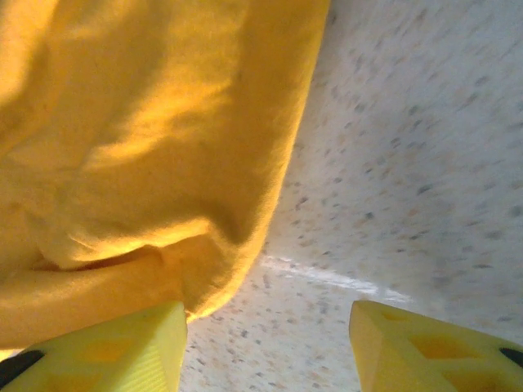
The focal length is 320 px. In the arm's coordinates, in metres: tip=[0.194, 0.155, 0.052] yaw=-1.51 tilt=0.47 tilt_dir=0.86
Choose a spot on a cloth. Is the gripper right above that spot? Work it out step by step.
Cloth: pixel (151, 113)
Going straight down, the gripper lands at: (302, 268)
Gap right in the image ≈ -0.057 m
Gap up in the image ≈ 0.064 m
Image right, in the arm's axes = (cos(yaw), sin(yaw)) = (cos(-1.51), sin(-1.51)) = (0.061, -0.998)
Image up, in the arm's axes = (-sin(yaw), cos(yaw)) = (0.998, 0.061)
Move = gap right * image right + gap up * image up = -0.057 * (0.061, -0.998) + 0.064 * (0.998, 0.061) = (0.060, 0.061) m
Target = tip + move = (0.194, 0.155) + (0.060, 0.061) = (0.254, 0.216) m
Distance to move = sqrt(0.060^2 + 0.061^2) = 0.086 m
Lined up (within 0.02 m)? 0.086 >= 0.02, so no
